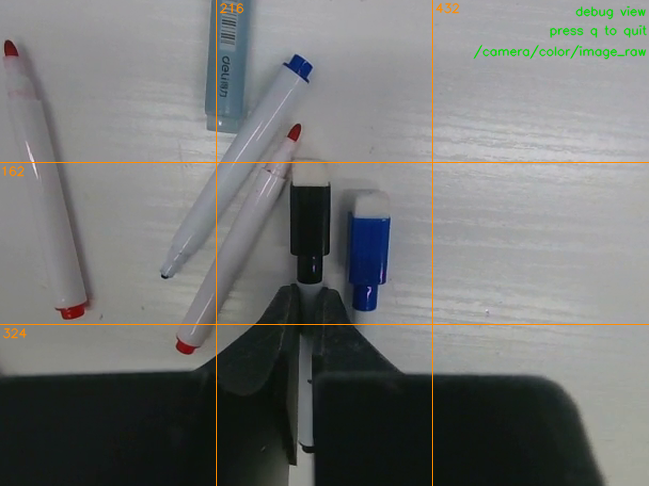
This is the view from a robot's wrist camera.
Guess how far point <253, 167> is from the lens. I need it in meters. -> Roughly 0.136 m.
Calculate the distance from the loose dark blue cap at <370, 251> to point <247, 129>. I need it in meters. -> Roughly 0.055 m.
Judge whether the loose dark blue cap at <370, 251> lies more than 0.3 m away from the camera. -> No.
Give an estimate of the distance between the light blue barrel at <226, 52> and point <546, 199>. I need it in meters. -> Roughly 0.116 m.
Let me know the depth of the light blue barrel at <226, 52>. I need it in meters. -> Roughly 0.120 m.
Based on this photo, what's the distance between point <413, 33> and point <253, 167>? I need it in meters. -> Roughly 0.065 m.
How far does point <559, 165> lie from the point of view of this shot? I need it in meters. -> Roughly 0.142 m.
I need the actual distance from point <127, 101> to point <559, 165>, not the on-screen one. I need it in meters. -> Roughly 0.143 m.
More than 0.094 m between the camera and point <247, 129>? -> Yes.
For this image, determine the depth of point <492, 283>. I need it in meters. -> Roughly 0.152 m.
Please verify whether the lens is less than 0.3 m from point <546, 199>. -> Yes.
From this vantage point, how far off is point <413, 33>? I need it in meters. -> Roughly 0.129 m.
